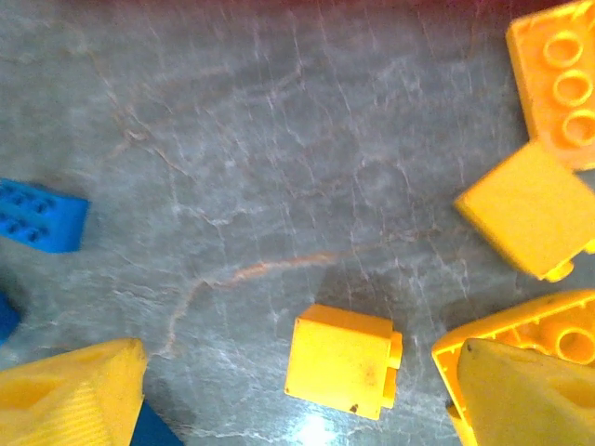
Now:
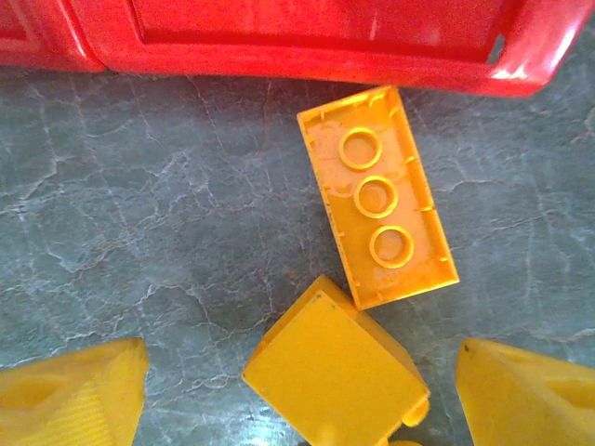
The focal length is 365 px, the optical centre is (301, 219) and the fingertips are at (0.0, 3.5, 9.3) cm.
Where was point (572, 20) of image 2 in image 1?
out of view
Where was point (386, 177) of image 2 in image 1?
[583, 72]
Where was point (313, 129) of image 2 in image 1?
[523, 35]
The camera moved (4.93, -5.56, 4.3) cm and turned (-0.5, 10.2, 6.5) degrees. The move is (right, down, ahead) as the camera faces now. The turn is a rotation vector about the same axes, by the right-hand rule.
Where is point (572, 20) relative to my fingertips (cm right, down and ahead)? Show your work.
Same point in image 1: out of view, so can't triangulate
Estimated depth ~ 7.8 cm
Right of the camera = (x - centre x) * depth / focal length = (572 - 301) * 7.8 / 365 = 5.8 cm
Down from the camera = (y - centre y) * depth / focal length = (20 - 219) * 7.8 / 365 = -4.3 cm
Offset = (right, down, depth) - fingertips = (5.8, -4.3, 7.8) - (0.0, 3.5, 9.3) = (5.8, -7.8, -1.5) cm
Would closing now pinch that exact spot? no
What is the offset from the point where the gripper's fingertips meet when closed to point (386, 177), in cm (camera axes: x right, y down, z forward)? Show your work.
Same point in image 1: (583, 72)
Lens distortion: small
Corrected for the turn = (583, 72) rotated by (0.5, -10.2, -6.5) degrees = (476, 59)
Shift in y = 59 - 177 = -118 px
Pixels from centre = 59 - 219 = -160 px
Depth = (focal length * move down - pixels from centre * move ahead) / shift = (365 * (-5.56) - (-160) * 4.3) / (-118) = (-2029.4 - (-688)) / (-118) = -1341.4 / (-118) = 11.4 cm
Right of the camera = (x - centre x) * depth / focal length = (386 - 301) * 11.4 / 365 = 2.7 cm
Down from the camera = (y - centre y) * depth / focal length = (177 - 219) * 11.4 / 365 = -1.3 cm
Offset = (right, down, depth) - fingertips = (2.7, -1.3, 11.4) - (0.0, 3.5, 9.3) = (2.7, -4.8, 2.1) cm
Would closing now pinch that exact spot? no
